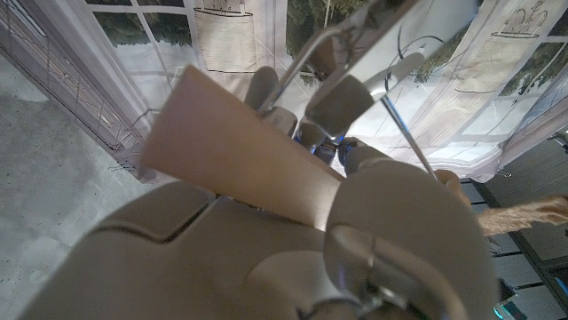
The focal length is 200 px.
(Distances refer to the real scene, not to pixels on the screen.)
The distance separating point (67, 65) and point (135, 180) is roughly 28 in.
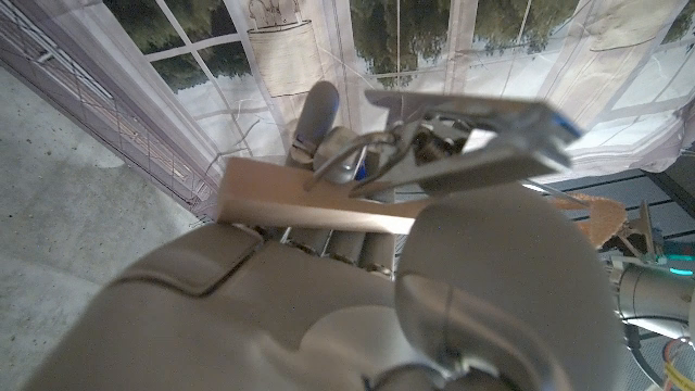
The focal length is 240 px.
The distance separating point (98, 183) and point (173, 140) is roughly 10 in.
